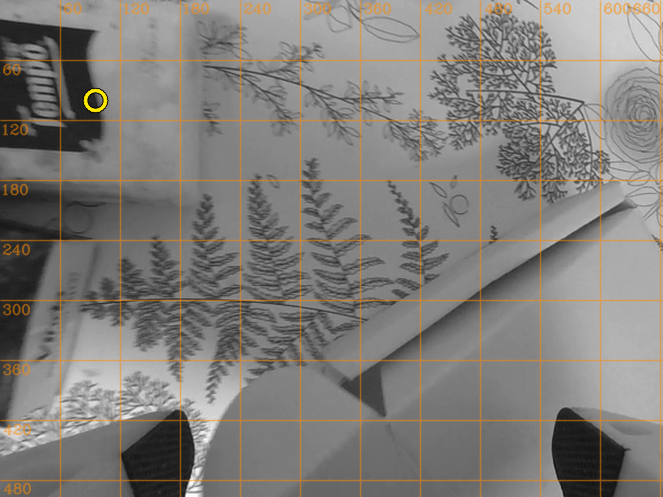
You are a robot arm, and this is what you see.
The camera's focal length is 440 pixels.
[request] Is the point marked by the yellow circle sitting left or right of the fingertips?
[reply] left
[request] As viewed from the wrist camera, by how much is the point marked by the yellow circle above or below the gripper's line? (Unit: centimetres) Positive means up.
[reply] 6.2
